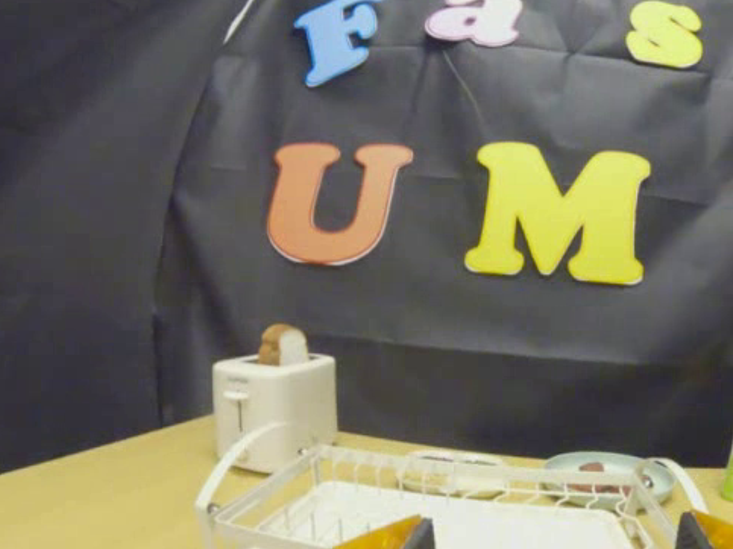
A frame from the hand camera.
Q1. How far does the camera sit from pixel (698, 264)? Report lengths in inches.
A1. 30.6in

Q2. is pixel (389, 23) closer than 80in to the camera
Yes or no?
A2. Yes

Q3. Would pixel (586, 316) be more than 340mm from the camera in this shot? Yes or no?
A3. Yes

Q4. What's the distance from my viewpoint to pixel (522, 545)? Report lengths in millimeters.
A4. 399mm

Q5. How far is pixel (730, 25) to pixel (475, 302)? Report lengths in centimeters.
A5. 104.3cm

